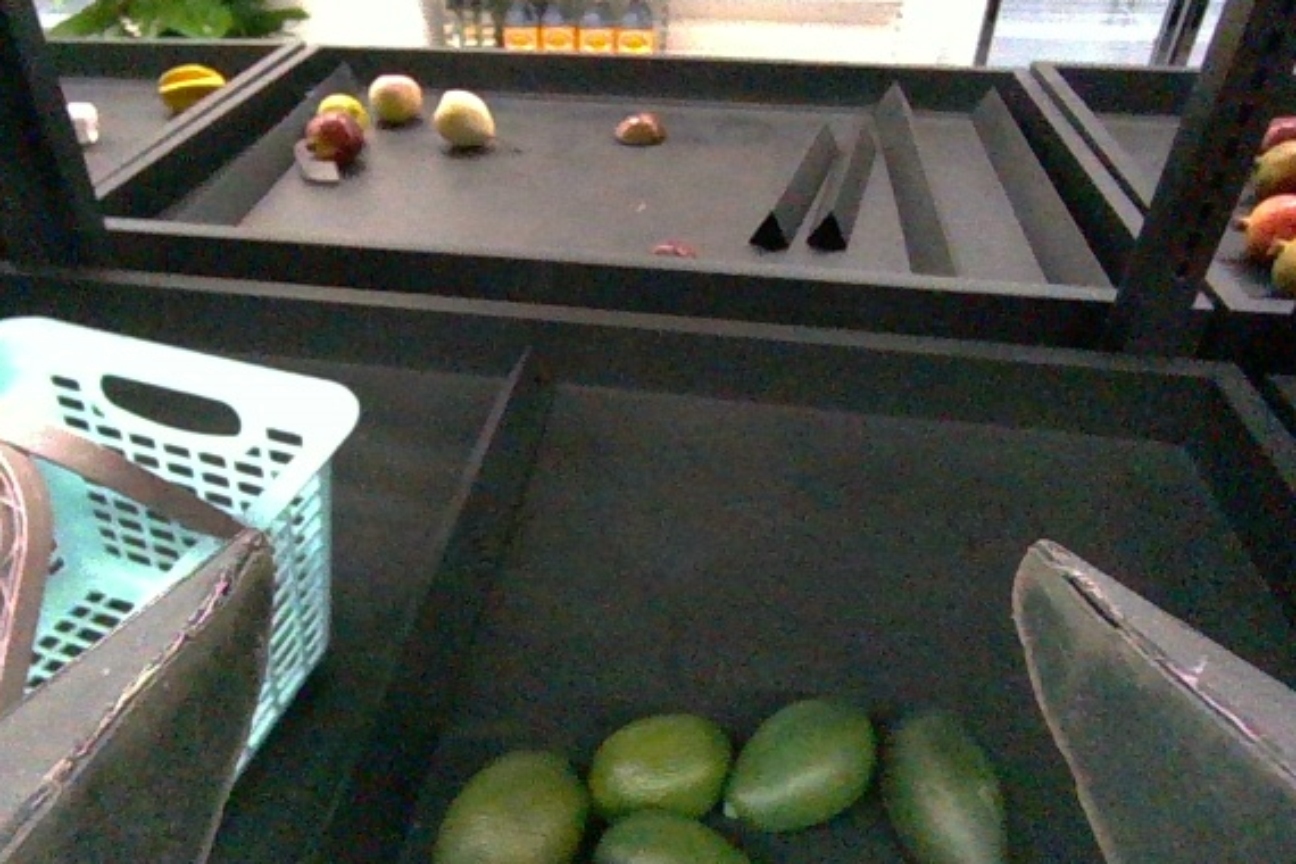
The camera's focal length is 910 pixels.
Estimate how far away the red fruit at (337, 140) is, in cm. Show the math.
Physical size ~ 7.8 cm
Edge pixels: (314, 117), (354, 157)
Size in pixels = sqrt((354 - 314)**2 + (157 - 117)**2) = 57 px
Depth = focal length * physical size / size in pixels = 910 * 7.8 / 57 = 124.5 cm
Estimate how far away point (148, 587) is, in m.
0.62
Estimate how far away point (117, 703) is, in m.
0.07
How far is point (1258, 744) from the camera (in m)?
0.07
